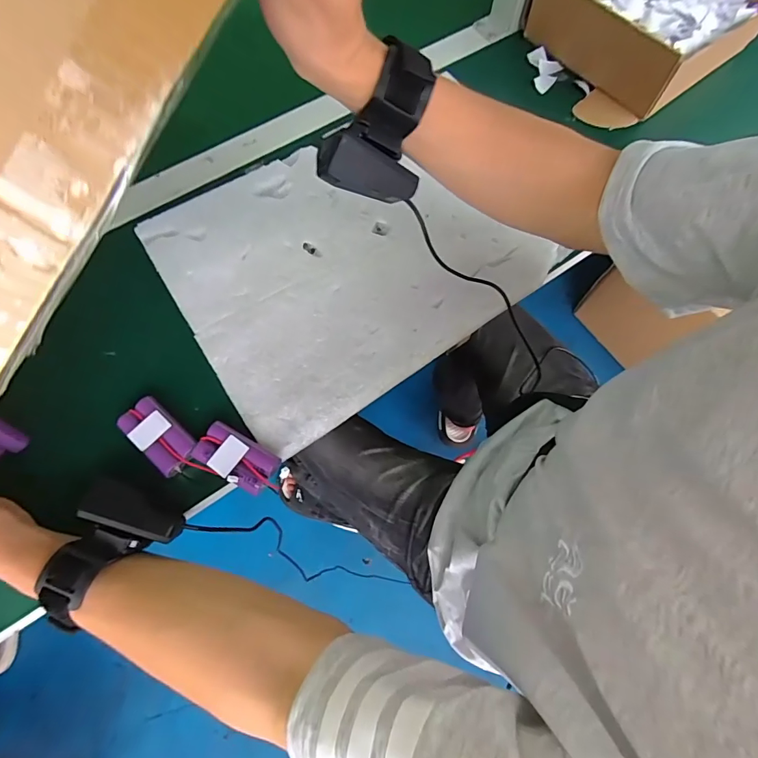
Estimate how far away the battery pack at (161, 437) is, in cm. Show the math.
Edge pixels: (131, 408), (187, 465)
Real size: about 6.8 cm
Apparent size = sqrt((187 - 131)^2 + (465 - 408)^2) = 80 px
Focal length: about 420 px
Depth = focal length * real size / apparent size = 420 * 6.8 / 80 = 35.7 cm
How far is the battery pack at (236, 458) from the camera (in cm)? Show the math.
Edge pixels: (198, 440), (271, 483)
Real size: about 7.0 cm
Apparent size = sqrt((271 - 198)^2 + (483 - 440)^2) = 85 px
Depth = focal length * real size / apparent size = 420 * 7.0 / 85 = 34.6 cm
